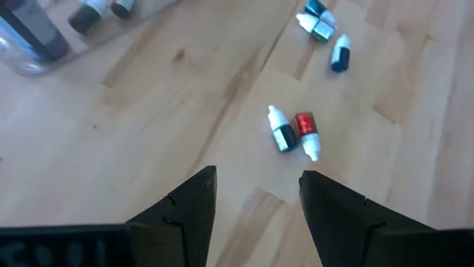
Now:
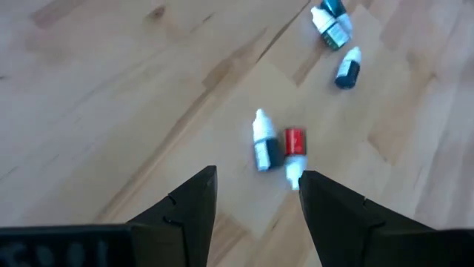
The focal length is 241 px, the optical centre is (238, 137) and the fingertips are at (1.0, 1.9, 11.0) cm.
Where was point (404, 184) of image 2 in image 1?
[419, 140]
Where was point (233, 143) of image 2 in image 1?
[256, 135]
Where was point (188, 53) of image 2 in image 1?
[207, 78]
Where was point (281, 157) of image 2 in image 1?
[297, 138]
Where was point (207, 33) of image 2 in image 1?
[217, 60]
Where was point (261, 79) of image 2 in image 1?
[268, 82]
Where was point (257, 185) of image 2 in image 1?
[282, 163]
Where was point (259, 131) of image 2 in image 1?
[274, 122]
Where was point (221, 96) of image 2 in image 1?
[240, 103]
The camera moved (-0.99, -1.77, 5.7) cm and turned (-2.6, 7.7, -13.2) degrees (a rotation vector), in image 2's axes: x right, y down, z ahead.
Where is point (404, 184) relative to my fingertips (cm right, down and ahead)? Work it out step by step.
Same point in image 1: (419, 140)
Lens distortion: small
Corrected for the turn = (419, 140) rotated by (2.6, -7.7, 13.2) degrees = (369, 164)
Parallax in x = 369 − 404 = -35 px
Pixels from centre = 369 − 238 = 131 px
Depth = (focal length × move right − pixels from centre × move ahead) / parallax = (241 × (-0.99) − 131 × 5.7) / (-35) = (-238.59 − 746.7) / (-35) = -985.29 / (-35) = 28.2 cm
Right of the camera ≈ 19.7 cm
Down from the camera ≈ 5.6 cm
From the fingertips = (right, down, depth) − fingertips = (19.7, 5.6, 28.2) − (1.0, 1.9, 11.0) = (18.7, 3.7, 17.2) cm
Would the fingertips close on that exact spot? no
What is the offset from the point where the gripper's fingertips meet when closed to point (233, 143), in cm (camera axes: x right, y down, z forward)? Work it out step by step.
Same point in image 1: (256, 135)
Lens distortion: small
Corrected for the turn = (256, 135) rotated by (2.6, -7.7, 13.2) degrees = (225, 125)
Parallax in y = 125 − 143 = -18 px
Pixels from centre = 125 − 137 = -12 px
Depth = (focal length × move down − pixels from centre × move ahead) / parallax = (241 × (-1.77) − (-12) × 5.7) / (-18) = (-426.57 − (-68.4)) / (-18) = -358.17 / (-18) = 19.9 cm
Right of the camera = (x − centre x) × depth / focal length = (233 − 238) × 19.9 / 241 = -0.4 cm
Down from the camera = (y − centre y) × depth / focal length = (143 − 137) × 19.9 / 241 = 0.5 cm
From the fingertips = (right, down, depth) − fingertips = (-0.4, 0.5, 19.9) − (1.0, 1.9, 11.0) = (-1.4, -1.4, 8.9) cm
Would the fingertips close on that exact spot? no
